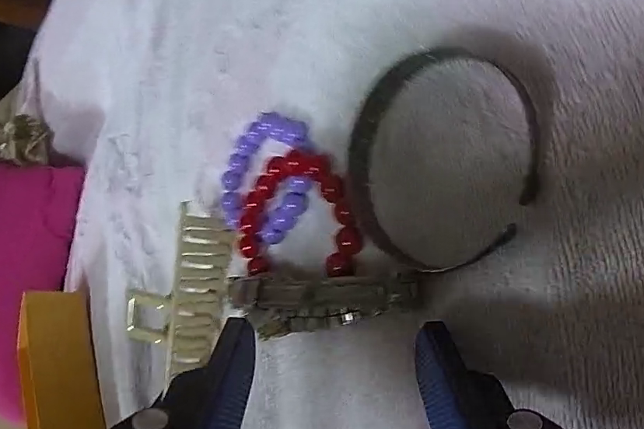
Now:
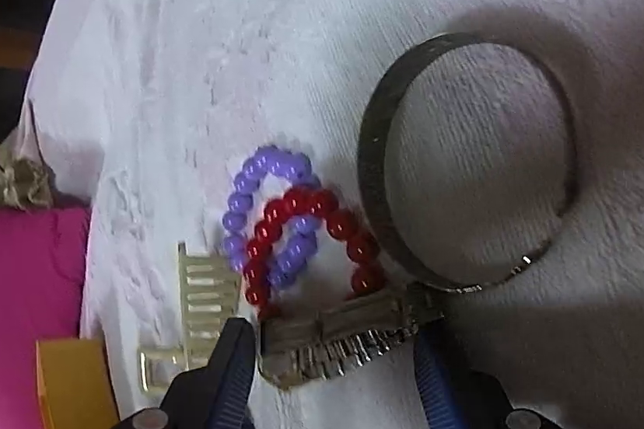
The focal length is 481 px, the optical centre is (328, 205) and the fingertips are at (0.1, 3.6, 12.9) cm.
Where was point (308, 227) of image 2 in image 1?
[302, 187]
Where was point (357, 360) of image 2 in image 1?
[338, 320]
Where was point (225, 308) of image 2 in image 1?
[217, 267]
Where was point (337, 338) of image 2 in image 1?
[325, 306]
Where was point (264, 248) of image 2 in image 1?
[258, 204]
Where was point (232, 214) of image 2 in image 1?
[230, 173]
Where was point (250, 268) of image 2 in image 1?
[244, 222]
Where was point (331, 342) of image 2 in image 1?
[318, 307]
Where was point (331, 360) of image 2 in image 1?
[314, 318]
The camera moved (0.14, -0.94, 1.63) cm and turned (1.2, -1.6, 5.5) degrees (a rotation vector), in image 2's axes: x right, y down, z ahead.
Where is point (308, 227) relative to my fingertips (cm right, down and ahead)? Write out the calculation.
In image 1: (302, 187)
Lens distortion: small
Without the rotation = (302, 187) rotated by (-1.2, 1.6, -5.5) degrees = (314, 199)
Disparity in y = 199 - 227 = -28 px
Pixels from centre = 199 - 205 = -6 px
Depth = (focal length · move down - pixels from centre · move ahead) / disparity = (481 · (-0.94) - (-6) · 1.63) / (-28) = (-452.14 - (-9.78)) / (-28) = -442.36 / (-28) = 15.8 cm
Right of the camera = (x - centre x) · depth / focal length = (308 - 328) · 15.8 / 481 = -0.7 cm
Down from the camera = (y - centre y) · depth / focal length = (227 - 205) · 15.8 / 481 = 0.7 cm
From the fingertips = (right, down, depth) - fingertips = (-0.7, 0.7, 15.8) - (0.1, 3.6, 12.9) = (-0.8, -2.9, 2.9) cm
Between the fingers? no
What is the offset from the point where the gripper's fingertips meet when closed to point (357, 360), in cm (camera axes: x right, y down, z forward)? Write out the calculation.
In image 1: (338, 320)
Lens distortion: too large to triangulate
Estimated depth ≈ 12.8 cm
Right of the camera ≈ 0.8 cm
Down from the camera ≈ 4.3 cm
From the fingertips = (right, down, depth) - fingertips = (0.8, 4.3, 12.8) - (0.1, 3.6, 12.9) = (0.7, 0.7, -0.1) cm
Between the fingers? yes
